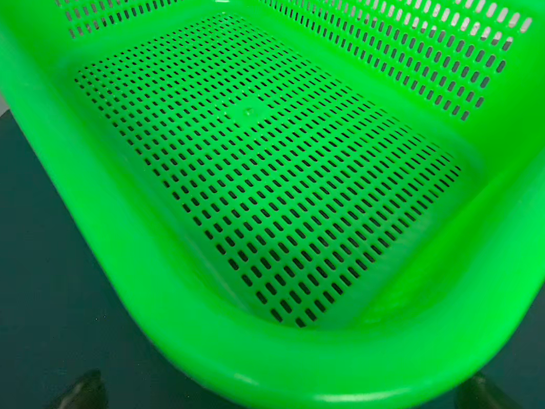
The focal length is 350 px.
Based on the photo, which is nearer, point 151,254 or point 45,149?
point 151,254

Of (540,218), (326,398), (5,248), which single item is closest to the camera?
(326,398)

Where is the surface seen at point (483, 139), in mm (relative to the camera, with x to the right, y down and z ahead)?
(143, -42, 234)

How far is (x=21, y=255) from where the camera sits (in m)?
0.200

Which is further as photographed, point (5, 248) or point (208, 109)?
point (208, 109)

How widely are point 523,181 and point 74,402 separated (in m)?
0.146

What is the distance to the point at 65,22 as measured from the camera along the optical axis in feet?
0.924

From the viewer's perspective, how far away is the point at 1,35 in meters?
0.151

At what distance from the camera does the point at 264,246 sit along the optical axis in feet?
0.647

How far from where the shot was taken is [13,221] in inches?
8.40

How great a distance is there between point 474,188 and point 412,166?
0.131ft

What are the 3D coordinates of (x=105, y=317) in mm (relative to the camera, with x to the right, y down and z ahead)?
(-83, 52, 180)

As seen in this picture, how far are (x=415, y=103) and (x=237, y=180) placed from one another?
14.8 cm

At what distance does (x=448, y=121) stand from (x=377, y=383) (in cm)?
22.1

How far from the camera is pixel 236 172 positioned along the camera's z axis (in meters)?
0.232

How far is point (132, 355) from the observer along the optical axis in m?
0.170

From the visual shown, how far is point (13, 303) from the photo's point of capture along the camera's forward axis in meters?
0.185

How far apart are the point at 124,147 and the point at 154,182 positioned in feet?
0.124

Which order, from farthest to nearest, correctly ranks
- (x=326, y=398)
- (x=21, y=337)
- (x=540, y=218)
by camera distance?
1. (x=21, y=337)
2. (x=540, y=218)
3. (x=326, y=398)

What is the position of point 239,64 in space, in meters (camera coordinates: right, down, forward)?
(-0.028, -0.113, 0.301)

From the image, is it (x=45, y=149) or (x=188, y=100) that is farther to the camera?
(x=188, y=100)

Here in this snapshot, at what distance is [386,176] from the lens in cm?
22.6

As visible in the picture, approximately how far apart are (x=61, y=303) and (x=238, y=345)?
0.146m
